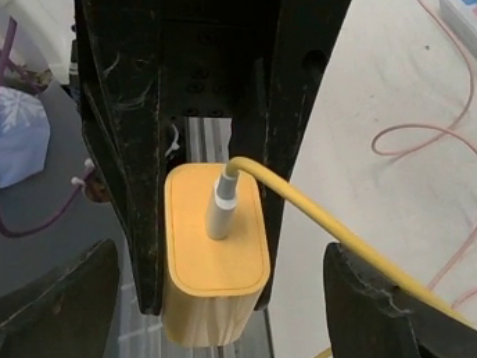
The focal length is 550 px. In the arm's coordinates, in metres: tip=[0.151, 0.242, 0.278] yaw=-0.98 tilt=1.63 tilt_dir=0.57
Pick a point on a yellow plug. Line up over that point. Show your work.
Yellow plug: at (217, 278)
Spot straight below the gripper: (220, 253)
Offset right in the picture ≈ -0.001 m
Offset up in the picture ≈ -0.008 m
Picture right, in the arm's axes = (cos(yaw), sin(yaw)) = (cos(-0.98), sin(-0.98)) = (0.557, -0.830)
Picture up, in the arm's axes = (-sin(yaw), cos(yaw)) = (0.830, 0.557)
Move = offset right * picture right + offset up * picture up = -0.001 * (0.557, -0.830) + (-0.008) * (0.830, 0.557) = (-0.007, -0.004) m
New position = tip + move = (0.151, 0.242) + (-0.007, -0.004) = (0.144, 0.238) m
Distance to move = sqrt((-0.007)^2 + (-0.004)^2) = 0.008 m
Lined up before the move (within 0.02 m)? 0.008 < 0.02, so yes
